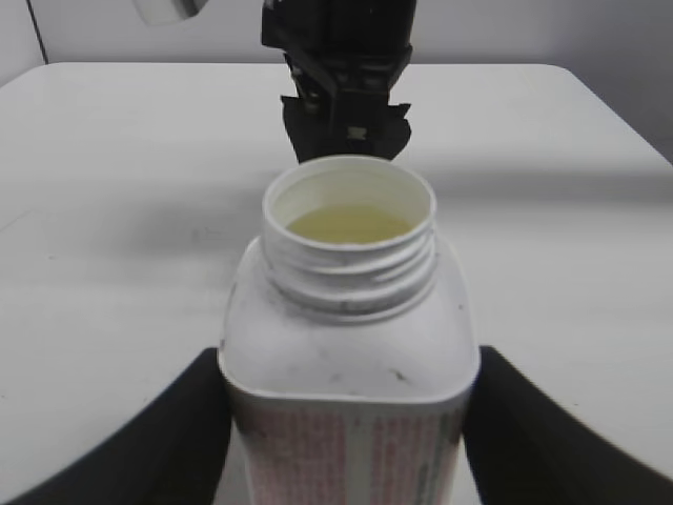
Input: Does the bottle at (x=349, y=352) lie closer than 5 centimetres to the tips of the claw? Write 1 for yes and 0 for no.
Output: 1
